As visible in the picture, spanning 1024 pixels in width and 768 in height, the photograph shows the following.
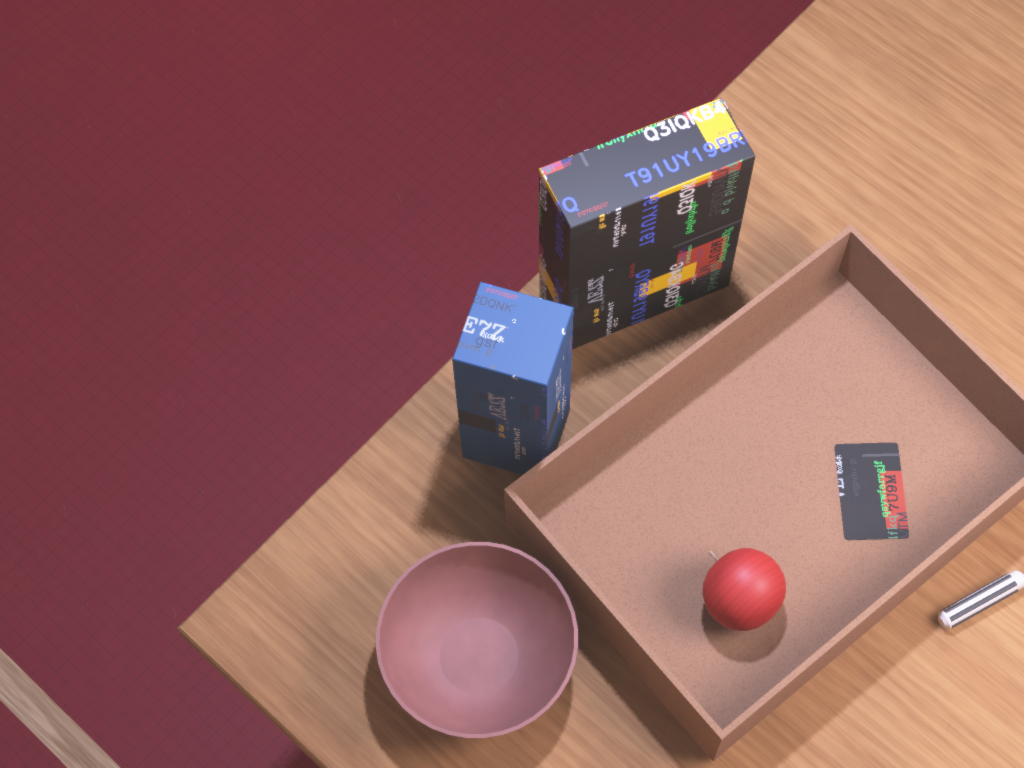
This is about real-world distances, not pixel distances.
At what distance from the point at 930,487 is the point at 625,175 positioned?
0.382 metres

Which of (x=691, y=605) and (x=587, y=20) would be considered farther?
(x=587, y=20)

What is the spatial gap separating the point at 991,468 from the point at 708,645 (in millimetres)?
288

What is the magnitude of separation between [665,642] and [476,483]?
0.208 m

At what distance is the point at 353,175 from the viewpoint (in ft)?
7.770

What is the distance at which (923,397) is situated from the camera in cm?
154.4

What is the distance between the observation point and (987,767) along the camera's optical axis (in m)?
1.417

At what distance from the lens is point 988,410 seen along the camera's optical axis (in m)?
1.524

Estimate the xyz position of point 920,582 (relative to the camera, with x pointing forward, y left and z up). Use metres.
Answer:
(1.457, -0.330, -0.161)

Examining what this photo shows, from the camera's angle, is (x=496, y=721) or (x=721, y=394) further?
(x=721, y=394)

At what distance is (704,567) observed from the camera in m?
1.485

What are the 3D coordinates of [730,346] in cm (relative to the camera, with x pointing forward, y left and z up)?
(154.6, -18.8, 3.2)

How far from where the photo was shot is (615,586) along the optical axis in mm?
1479

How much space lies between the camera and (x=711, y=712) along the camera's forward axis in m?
1.435

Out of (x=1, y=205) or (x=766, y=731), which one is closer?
(x=766, y=731)

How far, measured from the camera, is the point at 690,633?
1462 millimetres

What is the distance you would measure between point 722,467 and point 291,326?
2.942ft
